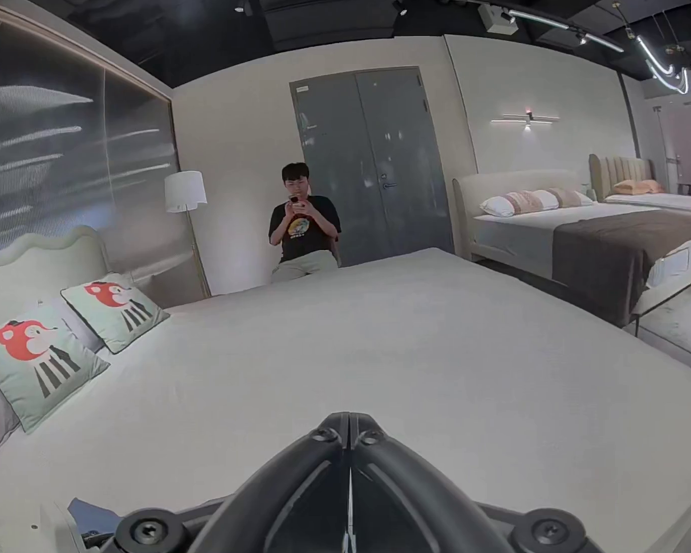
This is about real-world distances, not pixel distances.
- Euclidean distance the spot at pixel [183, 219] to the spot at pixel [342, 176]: 1.76 m
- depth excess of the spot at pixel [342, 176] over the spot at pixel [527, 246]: 1.03 m
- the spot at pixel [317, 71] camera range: 2.65 m
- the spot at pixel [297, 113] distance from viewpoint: 2.75 m
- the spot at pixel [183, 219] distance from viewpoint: 2.73 m
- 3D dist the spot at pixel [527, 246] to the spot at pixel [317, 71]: 2.75 m
